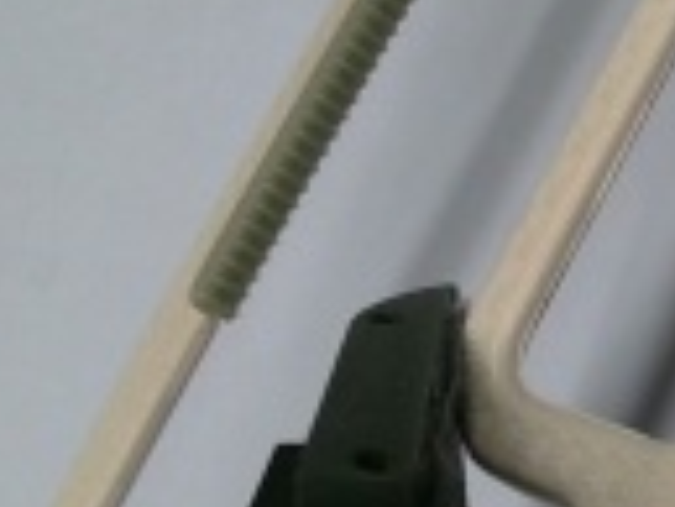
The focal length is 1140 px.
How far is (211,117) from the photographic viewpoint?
0.264m

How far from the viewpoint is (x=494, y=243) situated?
19.5 centimetres

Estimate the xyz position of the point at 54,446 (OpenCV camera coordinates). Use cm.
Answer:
(-5.7, 4.1, 24.5)

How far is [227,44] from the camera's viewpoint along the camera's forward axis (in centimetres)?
27.3

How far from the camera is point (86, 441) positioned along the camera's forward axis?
0.783ft

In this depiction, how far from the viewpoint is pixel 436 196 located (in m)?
0.210

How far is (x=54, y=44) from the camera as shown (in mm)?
321

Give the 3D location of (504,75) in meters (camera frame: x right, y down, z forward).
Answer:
(0.032, -0.033, 0.214)

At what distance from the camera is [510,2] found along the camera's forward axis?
0.222m

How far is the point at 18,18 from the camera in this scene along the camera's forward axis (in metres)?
0.340

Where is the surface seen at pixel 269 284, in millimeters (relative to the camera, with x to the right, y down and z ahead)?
(-12, 6, 226)

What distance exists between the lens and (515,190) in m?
0.198
